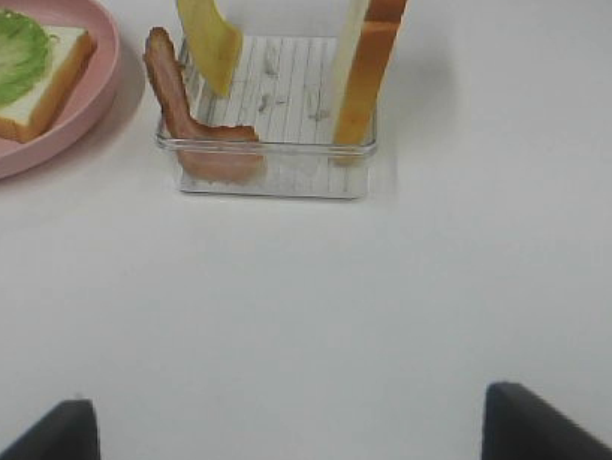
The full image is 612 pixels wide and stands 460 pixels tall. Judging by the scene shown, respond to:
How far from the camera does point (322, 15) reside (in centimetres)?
57.6

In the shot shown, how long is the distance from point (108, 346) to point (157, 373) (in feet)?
0.11

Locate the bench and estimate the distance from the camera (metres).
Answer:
(475, 261), 0.443 metres

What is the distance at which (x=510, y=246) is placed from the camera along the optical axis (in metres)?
0.45

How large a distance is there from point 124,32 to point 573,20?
35.0 centimetres

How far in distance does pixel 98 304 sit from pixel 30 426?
7.7cm

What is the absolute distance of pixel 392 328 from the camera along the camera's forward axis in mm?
412

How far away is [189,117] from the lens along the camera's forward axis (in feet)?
1.52

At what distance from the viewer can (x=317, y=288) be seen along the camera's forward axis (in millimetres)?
430

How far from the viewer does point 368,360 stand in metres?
0.40

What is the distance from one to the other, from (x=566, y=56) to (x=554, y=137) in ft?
0.30

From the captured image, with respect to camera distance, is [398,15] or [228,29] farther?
[228,29]

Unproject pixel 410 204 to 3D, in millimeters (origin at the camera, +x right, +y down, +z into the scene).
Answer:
(66, -16, 472)

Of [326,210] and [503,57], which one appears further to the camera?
[503,57]

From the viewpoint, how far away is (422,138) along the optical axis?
511 mm

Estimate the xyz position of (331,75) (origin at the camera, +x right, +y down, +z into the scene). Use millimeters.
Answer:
(19, -114, 559)

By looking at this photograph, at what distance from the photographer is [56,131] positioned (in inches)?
18.62

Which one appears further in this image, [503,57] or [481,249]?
[503,57]
